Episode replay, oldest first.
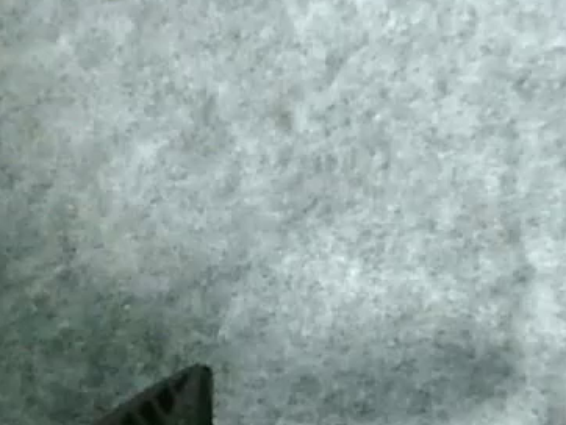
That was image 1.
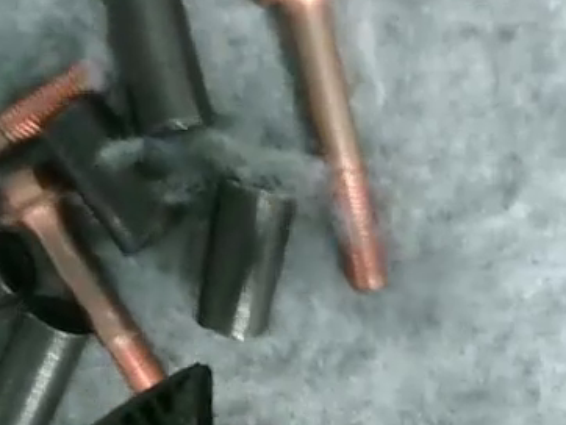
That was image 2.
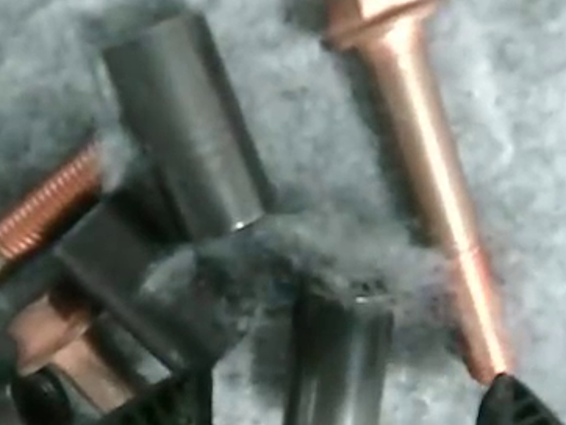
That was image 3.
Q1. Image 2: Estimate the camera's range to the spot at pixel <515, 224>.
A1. 0.156 metres

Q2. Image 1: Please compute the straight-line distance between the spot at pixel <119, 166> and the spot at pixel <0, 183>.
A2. 0.023 metres

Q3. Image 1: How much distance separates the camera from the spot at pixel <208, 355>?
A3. 0.133 metres

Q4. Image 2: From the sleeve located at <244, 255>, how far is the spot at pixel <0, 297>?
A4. 0.059 metres

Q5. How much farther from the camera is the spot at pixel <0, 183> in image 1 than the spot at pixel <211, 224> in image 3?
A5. 0.022 metres

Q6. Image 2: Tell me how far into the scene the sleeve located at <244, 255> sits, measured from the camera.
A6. 0.153 metres

